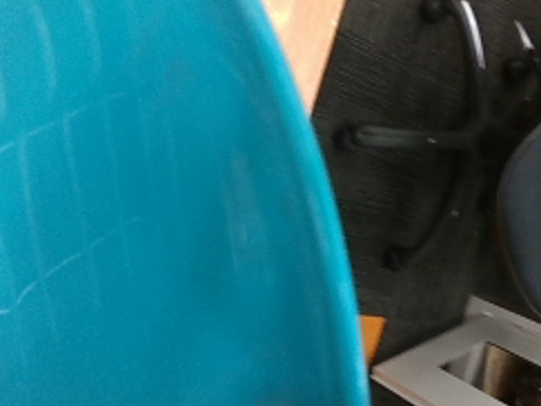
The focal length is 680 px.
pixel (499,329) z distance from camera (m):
1.82
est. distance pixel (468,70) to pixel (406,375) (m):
0.71
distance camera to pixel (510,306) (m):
1.91
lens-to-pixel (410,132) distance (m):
1.38
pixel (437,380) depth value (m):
1.57
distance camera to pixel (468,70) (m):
1.44
